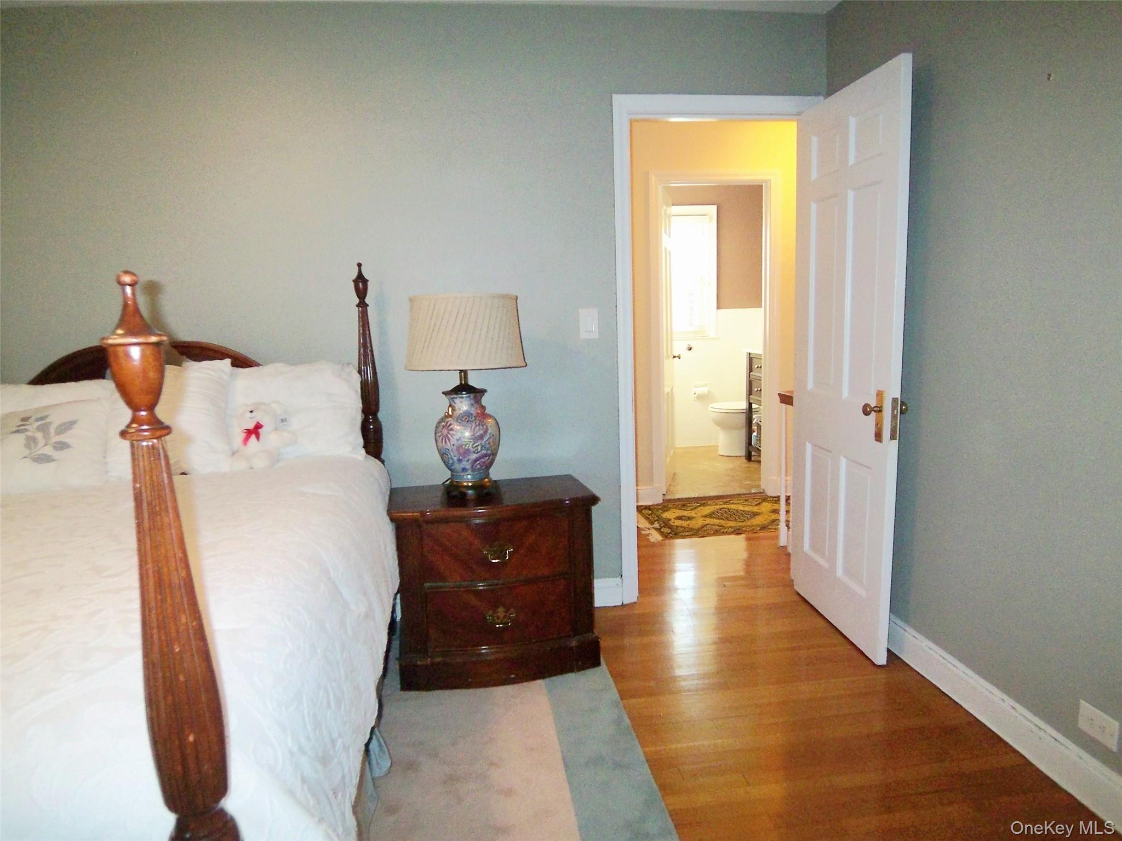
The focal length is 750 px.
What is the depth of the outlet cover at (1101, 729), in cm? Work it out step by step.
Opposite edges: (1080, 700), (1116, 752)
True size ≈ 15.4 cm
Apparent size = √((1116 - 1080)² + (752 - 700)²) = 63 px
Distance from the camera = focal length × true size / apparent size = 750 × 15.4 / 63 = 183.3 cm
